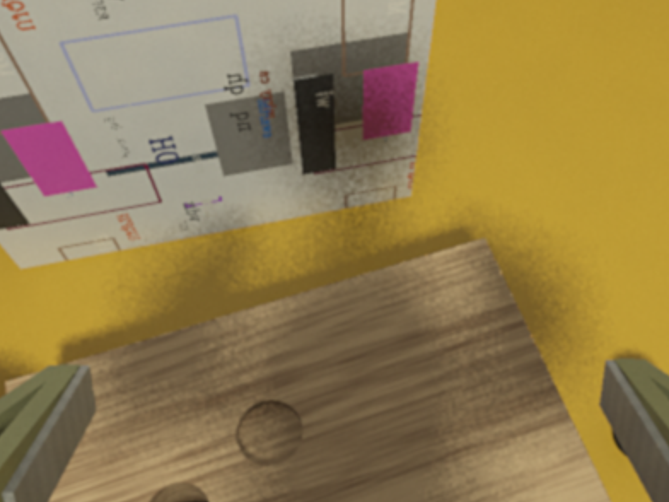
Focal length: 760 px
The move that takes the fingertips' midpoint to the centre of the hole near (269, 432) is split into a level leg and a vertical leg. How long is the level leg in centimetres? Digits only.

3.4

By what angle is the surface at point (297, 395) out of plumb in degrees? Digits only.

89

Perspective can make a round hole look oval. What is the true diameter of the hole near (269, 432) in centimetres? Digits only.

1.9

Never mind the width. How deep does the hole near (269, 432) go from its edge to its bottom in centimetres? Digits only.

0.4

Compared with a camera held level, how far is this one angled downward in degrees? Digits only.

62

